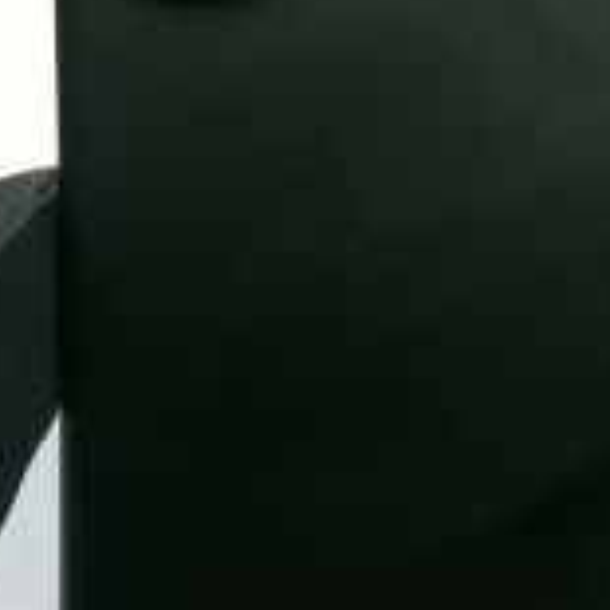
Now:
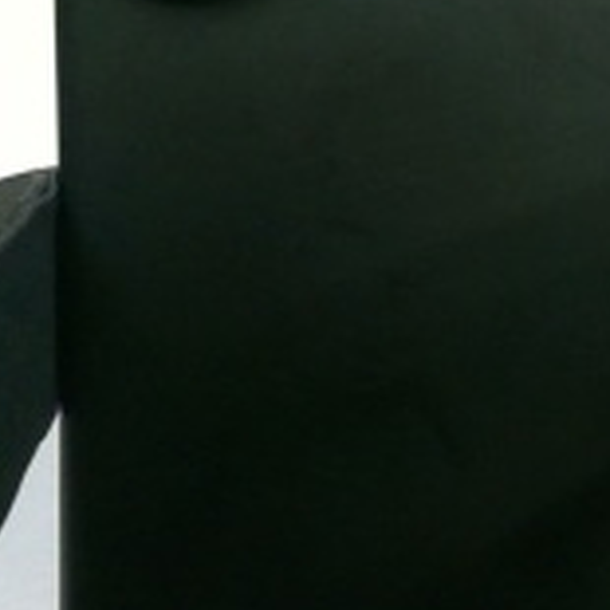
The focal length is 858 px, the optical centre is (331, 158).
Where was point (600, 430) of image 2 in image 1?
moved
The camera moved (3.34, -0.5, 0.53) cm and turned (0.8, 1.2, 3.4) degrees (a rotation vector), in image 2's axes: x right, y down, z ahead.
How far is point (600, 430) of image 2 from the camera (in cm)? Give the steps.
In image 1: it moved, so can't triangulate
Estimated depth ≈ 8.8 cm
